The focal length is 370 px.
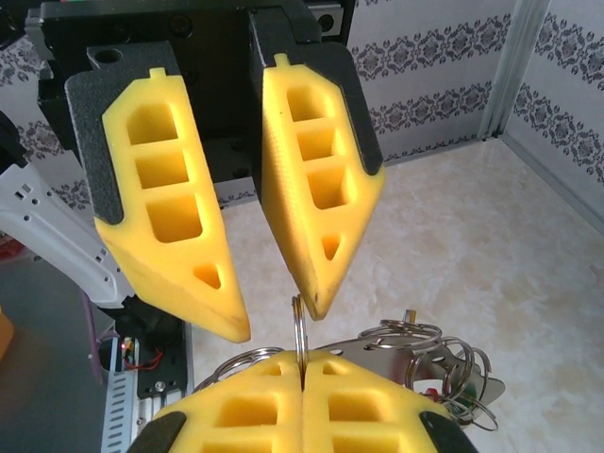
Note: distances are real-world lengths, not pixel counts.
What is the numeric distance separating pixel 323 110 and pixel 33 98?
684 millimetres

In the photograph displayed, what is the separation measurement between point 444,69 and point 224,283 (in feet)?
2.63

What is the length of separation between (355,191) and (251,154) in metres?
0.06

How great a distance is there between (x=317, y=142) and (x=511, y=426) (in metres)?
0.52

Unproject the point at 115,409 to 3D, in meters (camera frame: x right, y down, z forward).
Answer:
(-0.267, 0.256, 0.527)

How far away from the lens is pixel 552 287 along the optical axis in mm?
572

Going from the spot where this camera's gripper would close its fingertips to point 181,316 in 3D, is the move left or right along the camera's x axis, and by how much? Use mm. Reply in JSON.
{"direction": "left", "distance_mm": 30}

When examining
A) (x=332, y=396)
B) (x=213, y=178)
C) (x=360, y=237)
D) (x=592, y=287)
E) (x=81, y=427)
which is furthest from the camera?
(x=592, y=287)

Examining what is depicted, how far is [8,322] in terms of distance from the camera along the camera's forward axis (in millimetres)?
613

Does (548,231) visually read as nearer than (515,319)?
No

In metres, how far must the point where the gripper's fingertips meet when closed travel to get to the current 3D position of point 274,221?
0.04

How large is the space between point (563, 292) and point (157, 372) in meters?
0.63

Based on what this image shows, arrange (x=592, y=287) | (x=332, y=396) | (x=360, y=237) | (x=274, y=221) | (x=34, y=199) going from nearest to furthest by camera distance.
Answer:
(x=332, y=396), (x=360, y=237), (x=274, y=221), (x=34, y=199), (x=592, y=287)

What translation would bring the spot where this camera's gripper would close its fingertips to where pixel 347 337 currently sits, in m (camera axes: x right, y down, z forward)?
(0.068, 0.125, 0.464)

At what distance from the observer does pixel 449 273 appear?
61.0cm

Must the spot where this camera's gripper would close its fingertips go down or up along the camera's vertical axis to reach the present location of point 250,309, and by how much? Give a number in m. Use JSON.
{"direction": "down", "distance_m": 0.093}

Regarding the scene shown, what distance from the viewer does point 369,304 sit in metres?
0.59

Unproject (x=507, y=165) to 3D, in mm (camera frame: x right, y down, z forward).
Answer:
(424, -134, 761)

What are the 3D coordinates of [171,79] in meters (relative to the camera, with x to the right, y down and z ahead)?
(-0.032, -0.037, 0.091)

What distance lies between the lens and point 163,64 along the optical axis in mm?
93

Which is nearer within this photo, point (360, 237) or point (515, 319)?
point (360, 237)

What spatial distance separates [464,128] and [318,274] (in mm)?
908

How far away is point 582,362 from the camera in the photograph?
19.52 inches

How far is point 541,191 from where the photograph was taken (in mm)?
704

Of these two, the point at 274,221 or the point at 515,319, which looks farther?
the point at 515,319

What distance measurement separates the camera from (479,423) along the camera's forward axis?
18.22 inches

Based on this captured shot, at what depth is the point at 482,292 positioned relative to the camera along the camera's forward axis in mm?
581
